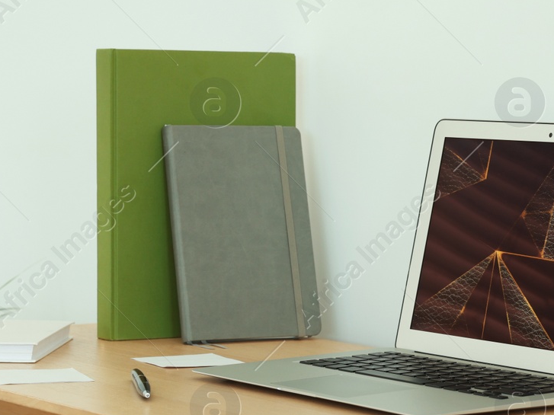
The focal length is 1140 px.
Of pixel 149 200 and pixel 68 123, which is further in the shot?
pixel 68 123

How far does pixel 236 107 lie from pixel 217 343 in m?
0.36

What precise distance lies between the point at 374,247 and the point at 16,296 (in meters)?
0.85

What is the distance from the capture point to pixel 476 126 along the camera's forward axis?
4.74 ft

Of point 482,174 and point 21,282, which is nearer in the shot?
point 482,174

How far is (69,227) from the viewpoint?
2179mm

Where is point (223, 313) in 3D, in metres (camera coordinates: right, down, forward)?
(-0.08, 0.15, 1.62)

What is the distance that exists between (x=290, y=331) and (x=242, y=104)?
0.35m

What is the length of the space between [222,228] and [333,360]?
14.2 inches

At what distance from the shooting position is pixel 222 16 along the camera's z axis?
6.43ft

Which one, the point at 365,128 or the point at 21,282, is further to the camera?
the point at 21,282

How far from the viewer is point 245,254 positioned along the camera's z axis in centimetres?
166

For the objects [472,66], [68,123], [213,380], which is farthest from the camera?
[68,123]

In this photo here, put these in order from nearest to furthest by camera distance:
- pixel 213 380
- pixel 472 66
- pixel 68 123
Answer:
pixel 213 380 → pixel 472 66 → pixel 68 123

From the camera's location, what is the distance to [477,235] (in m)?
1.40

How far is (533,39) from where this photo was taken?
148 centimetres

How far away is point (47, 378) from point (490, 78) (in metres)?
0.70

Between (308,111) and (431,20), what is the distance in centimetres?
32

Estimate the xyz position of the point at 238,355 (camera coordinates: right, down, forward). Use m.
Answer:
(-0.05, 0.20, 1.50)

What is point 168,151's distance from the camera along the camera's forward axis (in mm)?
1656

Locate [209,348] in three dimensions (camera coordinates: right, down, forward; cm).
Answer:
(-9, 19, 157)

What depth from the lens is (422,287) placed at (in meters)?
1.45

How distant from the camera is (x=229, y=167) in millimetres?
1677
